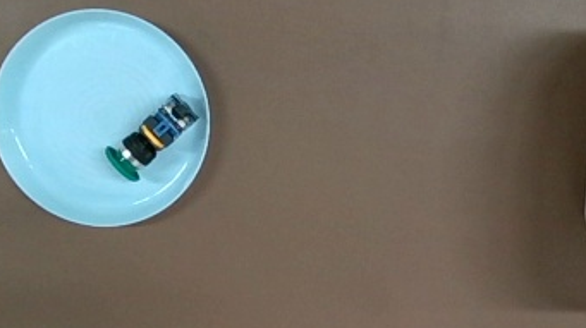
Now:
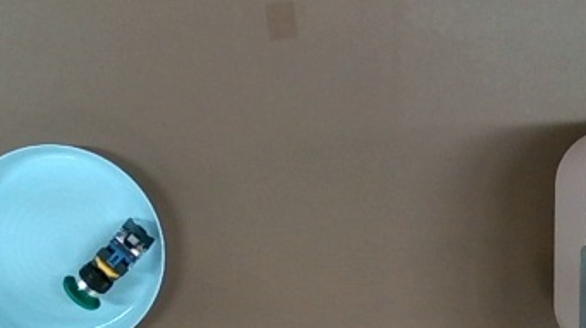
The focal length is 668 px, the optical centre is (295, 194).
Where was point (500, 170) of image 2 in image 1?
[543, 75]
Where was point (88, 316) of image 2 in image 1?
[126, 191]
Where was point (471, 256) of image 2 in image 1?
[507, 158]
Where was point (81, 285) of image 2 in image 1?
[125, 154]
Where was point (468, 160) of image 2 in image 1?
[512, 62]
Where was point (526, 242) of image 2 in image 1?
[561, 149]
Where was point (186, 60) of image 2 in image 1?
out of view
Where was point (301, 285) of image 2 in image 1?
[339, 175]
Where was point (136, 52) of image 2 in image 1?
out of view
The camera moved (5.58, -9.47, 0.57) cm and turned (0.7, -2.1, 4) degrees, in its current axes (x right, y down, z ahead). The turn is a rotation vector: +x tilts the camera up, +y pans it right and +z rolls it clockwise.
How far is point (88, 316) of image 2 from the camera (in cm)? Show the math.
In image 1: (126, 191)
Lens distortion: small
Without the rotation = (126, 191) rotated by (-0.7, 2.1, -4) degrees = (152, 210)
Shift in y = 210 - 316 = -106 px
Pixels from centre = 210 - 194 = 16 px
Depth = (focal length · move down - pixels from centre · move ahead) / shift = (668 · (-9.47) - 16 · 0.57) / (-106) = (-6325.96 - 9.12) / (-106) = -6335.08 / (-106) = 59.8 cm
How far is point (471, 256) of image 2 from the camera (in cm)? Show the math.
In image 1: (507, 158)
Lens distortion: small
Without the rotation = (507, 158) rotated by (-0.7, 2.1, -4) degrees = (531, 150)
Shift in y = 150 - 256 = -106 px
Pixels from centre = 150 - 194 = -44 px
Depth = (focal length · move down - pixels from centre · move ahead) / shift = (668 · (-9.47) - (-44) · 0.57) / (-106) = (-6325.96 - (-25.08)) / (-106) = -6300.88 / (-106) = 59.4 cm
